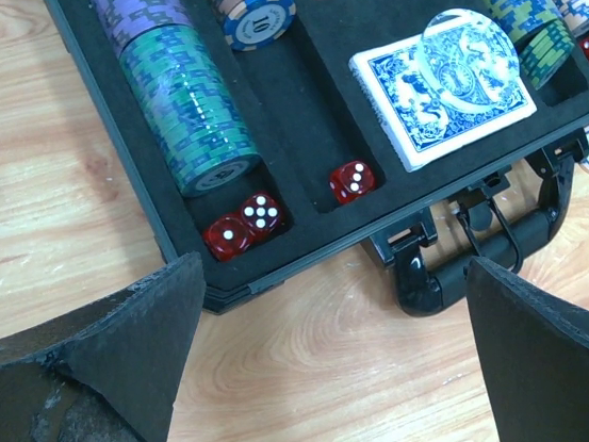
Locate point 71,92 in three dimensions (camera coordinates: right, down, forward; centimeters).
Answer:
(-12.1, -7.1, 26.2)

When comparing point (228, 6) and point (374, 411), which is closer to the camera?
point (228, 6)

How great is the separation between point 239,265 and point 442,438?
0.508 ft

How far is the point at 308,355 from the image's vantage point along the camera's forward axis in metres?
0.250

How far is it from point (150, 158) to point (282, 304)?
0.103 metres

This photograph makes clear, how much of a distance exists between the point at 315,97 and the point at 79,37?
11.5cm

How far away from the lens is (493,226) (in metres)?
0.273

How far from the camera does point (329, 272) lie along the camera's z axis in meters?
0.263

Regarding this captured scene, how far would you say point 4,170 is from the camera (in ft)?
0.808

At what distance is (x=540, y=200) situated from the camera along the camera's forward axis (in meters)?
0.279

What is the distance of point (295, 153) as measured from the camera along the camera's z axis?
0.242 metres

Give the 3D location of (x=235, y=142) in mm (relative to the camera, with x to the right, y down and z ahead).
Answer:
(-25, -34, 201)

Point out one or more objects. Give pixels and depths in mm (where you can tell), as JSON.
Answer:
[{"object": "blue-backed card deck", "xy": [410, 112], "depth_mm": 229}, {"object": "clear round dealer button", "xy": [468, 58]}]

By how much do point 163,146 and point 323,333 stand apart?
0.129 meters

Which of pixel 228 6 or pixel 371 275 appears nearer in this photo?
pixel 228 6

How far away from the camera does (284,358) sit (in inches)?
9.75

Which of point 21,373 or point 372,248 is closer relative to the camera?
point 21,373

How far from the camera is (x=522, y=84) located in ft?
0.810
